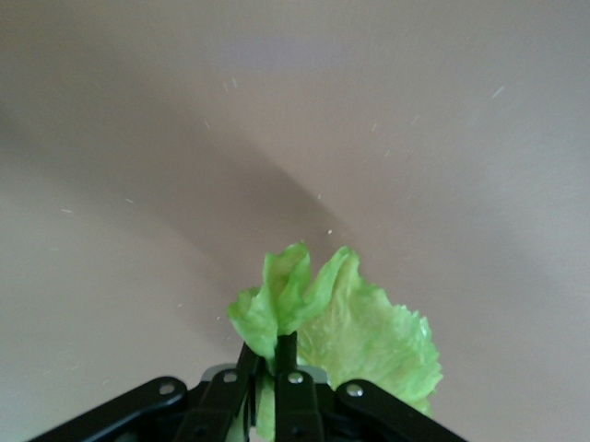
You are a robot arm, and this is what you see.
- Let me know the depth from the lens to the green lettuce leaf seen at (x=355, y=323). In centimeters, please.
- Approximately 15.7 centimeters
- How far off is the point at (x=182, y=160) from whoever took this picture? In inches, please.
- Approximately 7.6 inches
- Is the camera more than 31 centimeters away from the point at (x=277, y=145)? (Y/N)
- N
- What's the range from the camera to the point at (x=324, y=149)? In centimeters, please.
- Approximately 18.2 centimeters
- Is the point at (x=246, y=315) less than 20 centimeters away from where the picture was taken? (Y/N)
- Y
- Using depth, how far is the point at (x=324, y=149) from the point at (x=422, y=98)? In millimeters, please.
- Approximately 52 millimeters
